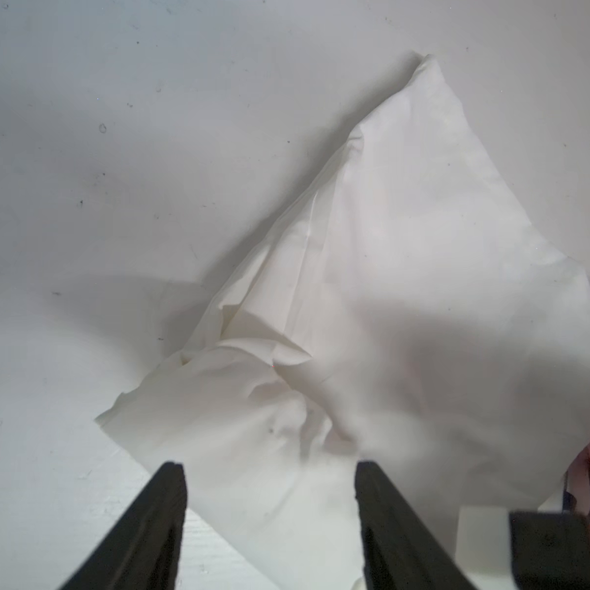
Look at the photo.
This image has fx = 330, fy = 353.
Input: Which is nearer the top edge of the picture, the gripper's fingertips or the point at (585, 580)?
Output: the gripper's fingertips
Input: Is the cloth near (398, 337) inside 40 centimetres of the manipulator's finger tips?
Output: yes
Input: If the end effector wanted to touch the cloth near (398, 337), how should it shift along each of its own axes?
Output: right: 9.9 centimetres; down: 6.2 centimetres; forward: 15.6 centimetres
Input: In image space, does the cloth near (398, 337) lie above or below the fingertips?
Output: above
